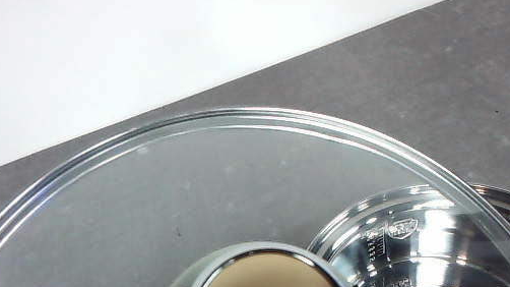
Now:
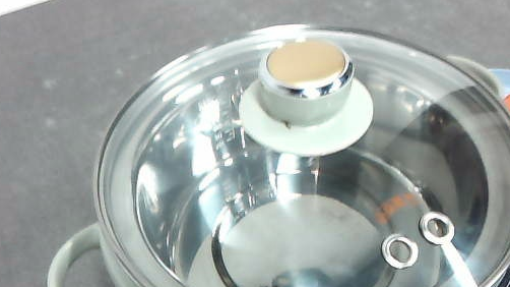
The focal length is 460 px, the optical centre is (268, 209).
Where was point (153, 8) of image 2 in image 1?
[313, 96]
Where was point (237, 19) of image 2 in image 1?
[387, 110]
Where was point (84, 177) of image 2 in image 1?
hidden
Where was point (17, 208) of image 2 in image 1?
hidden
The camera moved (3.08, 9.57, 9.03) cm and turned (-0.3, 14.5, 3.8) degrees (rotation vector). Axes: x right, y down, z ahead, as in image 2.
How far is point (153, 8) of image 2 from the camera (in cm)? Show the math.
In image 1: (313, 96)
Lens distortion: small
Corrected for the turn = (313, 96) rotated by (0.3, -14.5, -3.8) degrees = (188, 93)
Parallax in y = 93 - 8 = 85 px
Pixels from centre = 93 - 209 = -116 px
Depth = (focal length × move down - pixels from centre × move ahead) / parallax = (460 × 9.57 - (-116) × 9.03) / 85 = (4402.2 - (-1047.48)) / 85 = 5449.68 / 85 = 64.1 cm
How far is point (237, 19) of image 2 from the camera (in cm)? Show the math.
In image 1: (387, 110)
Lens distortion: small
Corrected for the turn = (387, 110) rotated by (0.3, -14.5, -3.8) degrees = (262, 107)
Parallax in y = 107 - 19 = 88 px
Pixels from centre = 107 - 209 = -102 px
Depth = (focal length × move down - pixels from centre × move ahead) / parallax = (460 × 9.57 - (-102) × 9.03) / 88 = (4402.2 - (-921.06)) / 88 = 5323.26 / 88 = 60.5 cm
